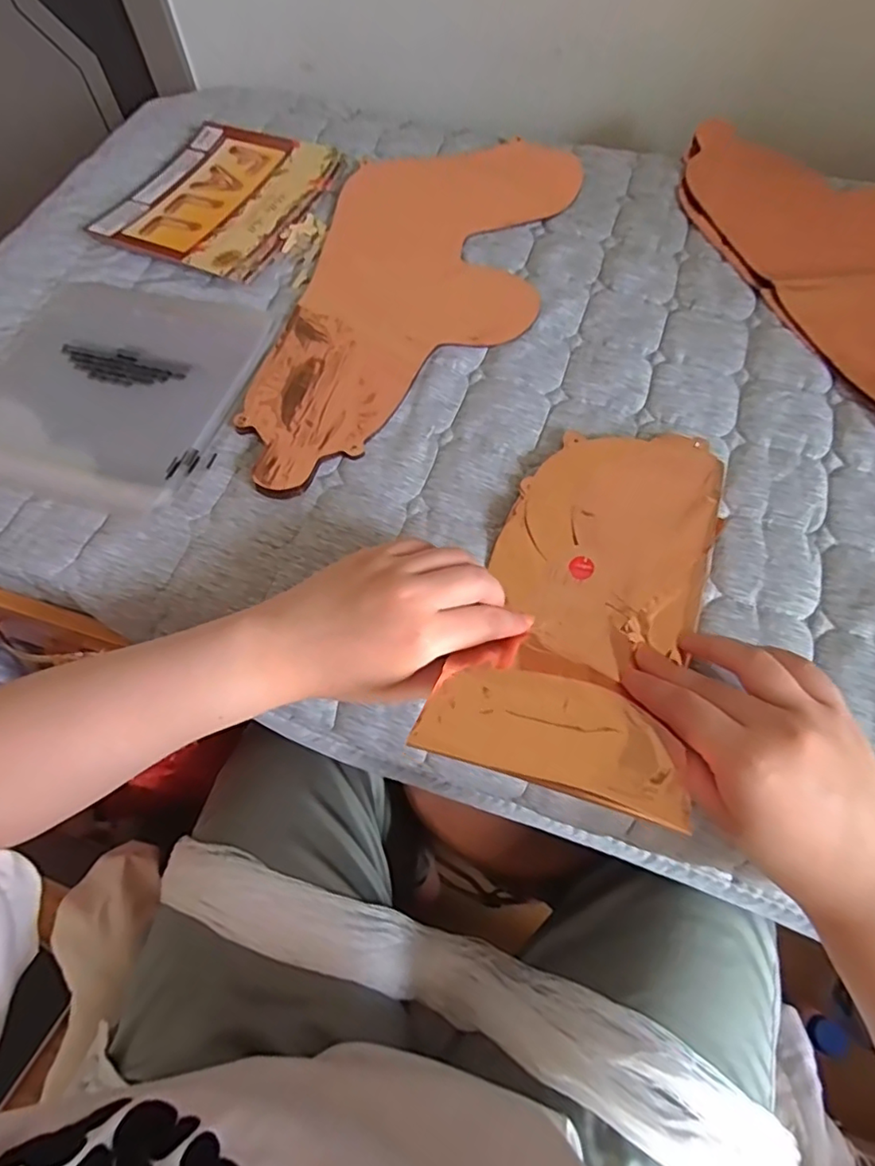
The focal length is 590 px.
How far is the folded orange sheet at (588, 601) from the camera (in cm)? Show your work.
Endpoints: (676, 434), (562, 793)
Actual size ≈ 22.5 cm
Size in the image = sqrt((676 - 562)^2 + (793 - 434)^2) = 377 px
Distance from the camera = focal length * actual size / size in the image = 590 * 22.5 / 377 = 35.2 cm
